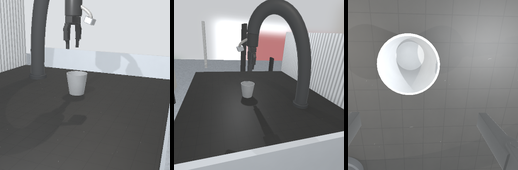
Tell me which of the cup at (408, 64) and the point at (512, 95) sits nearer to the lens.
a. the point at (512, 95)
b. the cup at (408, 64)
b.
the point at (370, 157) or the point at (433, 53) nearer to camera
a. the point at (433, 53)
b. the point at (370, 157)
a.
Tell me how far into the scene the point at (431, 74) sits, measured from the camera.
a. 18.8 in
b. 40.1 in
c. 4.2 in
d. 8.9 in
d.
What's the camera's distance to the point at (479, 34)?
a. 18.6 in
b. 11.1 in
b.
